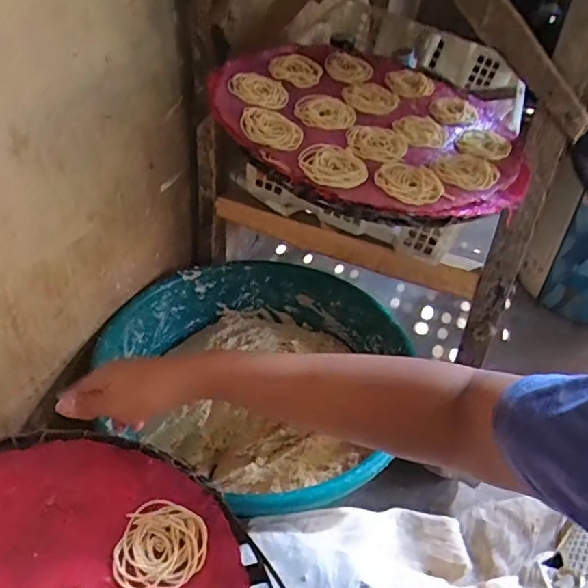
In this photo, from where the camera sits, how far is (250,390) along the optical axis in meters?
0.432

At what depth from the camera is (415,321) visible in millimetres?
1042

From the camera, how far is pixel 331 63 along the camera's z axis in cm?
66.8

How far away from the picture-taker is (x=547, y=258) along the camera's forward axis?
107.3 cm

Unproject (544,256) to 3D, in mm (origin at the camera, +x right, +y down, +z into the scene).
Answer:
(505, -76, 1065)

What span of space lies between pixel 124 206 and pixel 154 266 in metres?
0.131

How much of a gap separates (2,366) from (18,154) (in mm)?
234

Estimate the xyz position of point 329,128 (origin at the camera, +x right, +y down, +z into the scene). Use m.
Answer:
(0.039, -0.185, 0.589)

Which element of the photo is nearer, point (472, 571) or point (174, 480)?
point (174, 480)

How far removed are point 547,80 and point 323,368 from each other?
39.6 centimetres

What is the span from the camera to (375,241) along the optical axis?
0.744 metres

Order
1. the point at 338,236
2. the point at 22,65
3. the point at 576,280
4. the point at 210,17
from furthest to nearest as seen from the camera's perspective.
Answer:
the point at 576,280
the point at 338,236
the point at 210,17
the point at 22,65

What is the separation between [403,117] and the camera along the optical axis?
0.613 m

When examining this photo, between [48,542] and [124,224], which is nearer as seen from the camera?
[48,542]

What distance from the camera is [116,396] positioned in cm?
44.4

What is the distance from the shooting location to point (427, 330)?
40.23 inches

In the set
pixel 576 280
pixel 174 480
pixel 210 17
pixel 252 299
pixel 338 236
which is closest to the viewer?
pixel 174 480

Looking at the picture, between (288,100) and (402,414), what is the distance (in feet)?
1.258

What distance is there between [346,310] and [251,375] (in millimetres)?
446

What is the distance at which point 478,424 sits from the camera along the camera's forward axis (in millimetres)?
382

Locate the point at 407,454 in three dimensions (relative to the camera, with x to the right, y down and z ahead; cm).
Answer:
(9.0, 12.6, 41.6)

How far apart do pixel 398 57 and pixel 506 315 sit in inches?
22.01

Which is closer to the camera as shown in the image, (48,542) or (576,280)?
(48,542)
